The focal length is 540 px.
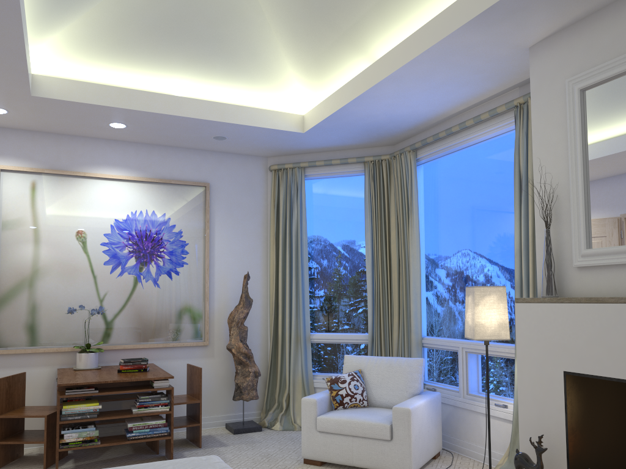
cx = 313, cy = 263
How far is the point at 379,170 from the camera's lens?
15.8ft

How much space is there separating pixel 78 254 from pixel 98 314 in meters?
0.52

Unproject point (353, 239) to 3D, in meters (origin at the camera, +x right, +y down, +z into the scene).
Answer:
(0.37, -0.22, 4.97)

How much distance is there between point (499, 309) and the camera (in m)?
3.20

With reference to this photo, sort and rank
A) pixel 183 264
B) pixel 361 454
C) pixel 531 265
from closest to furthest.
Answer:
1. pixel 531 265
2. pixel 361 454
3. pixel 183 264

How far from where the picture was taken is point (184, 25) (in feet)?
12.2

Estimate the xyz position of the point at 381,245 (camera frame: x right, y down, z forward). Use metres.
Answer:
(0.61, -0.16, 4.79)

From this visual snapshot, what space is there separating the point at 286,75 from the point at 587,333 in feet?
9.55

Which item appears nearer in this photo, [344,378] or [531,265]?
[531,265]

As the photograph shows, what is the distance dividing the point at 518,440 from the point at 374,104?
2420 mm

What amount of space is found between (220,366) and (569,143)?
11.2 ft

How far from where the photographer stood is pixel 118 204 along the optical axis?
4.58 meters

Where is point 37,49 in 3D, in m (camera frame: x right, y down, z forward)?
(-1.83, -1.43, 3.60)

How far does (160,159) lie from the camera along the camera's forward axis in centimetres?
476

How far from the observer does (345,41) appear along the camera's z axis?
362cm

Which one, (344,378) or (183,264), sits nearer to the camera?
(344,378)

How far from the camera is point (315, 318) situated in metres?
5.04

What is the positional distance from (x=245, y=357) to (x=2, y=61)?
9.23 feet

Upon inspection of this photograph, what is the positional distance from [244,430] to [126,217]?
6.80 feet

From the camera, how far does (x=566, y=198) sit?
2.72 metres

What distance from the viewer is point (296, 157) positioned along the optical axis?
201 inches

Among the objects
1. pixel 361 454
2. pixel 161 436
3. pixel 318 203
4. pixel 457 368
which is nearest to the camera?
pixel 361 454

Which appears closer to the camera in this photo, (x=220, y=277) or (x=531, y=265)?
(x=531, y=265)
